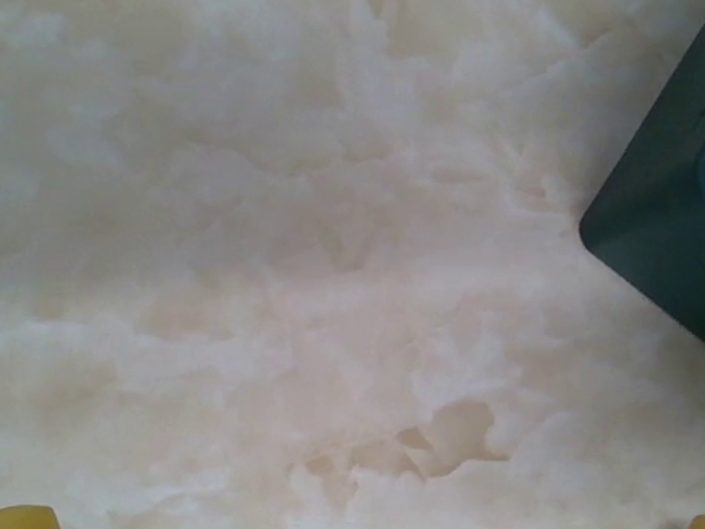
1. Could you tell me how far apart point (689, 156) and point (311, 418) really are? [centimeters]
About 15.7 cm
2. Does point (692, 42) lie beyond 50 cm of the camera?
No
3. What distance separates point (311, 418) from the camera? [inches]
About 9.2 in
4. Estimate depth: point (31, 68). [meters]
About 0.240 m
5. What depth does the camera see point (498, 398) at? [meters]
About 0.249 m
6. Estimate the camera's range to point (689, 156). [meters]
About 0.205 m
